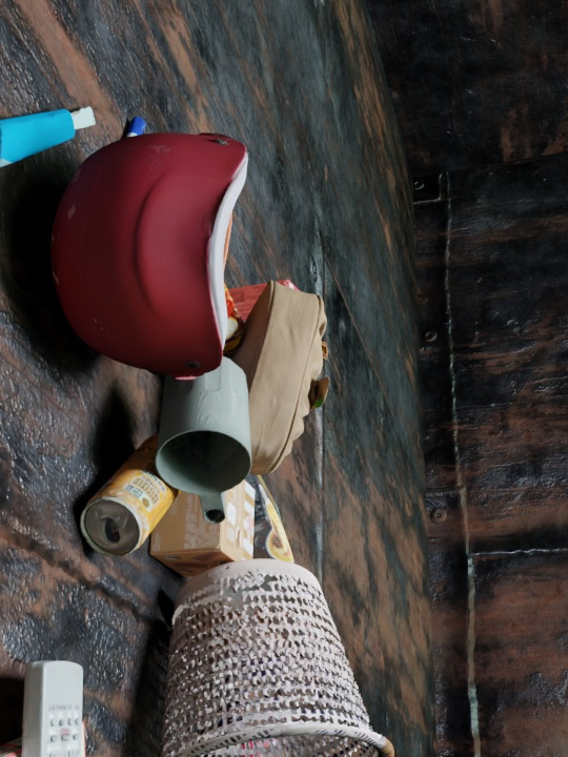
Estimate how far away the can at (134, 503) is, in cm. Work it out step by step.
Endpoints: (157, 441), (79, 524)
True span ≈ 10.2 cm
Apparent span = √((157 - 79)² + (524 - 441)²) = 114 px
Focal length ≈ 970 px
Depth = focal length × true span / apparent span = 970 × 10.2 / 114 = 86.8 cm
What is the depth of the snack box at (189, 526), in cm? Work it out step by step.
Endpoints: (151, 534), (254, 534)
True span ≈ 10.5 cm
Apparent span = 254 - 151 = 103 px
Depth = focal length × true span / apparent span = 970 × 10.5 / 103 = 98.9 cm
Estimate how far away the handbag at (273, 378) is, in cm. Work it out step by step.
Endpoints: (274, 280), (274, 471)
True span ≈ 20.4 cm
Apparent span = 471 - 280 = 191 px
Depth = focal length × true span / apparent span = 970 × 20.4 / 191 = 103.6 cm
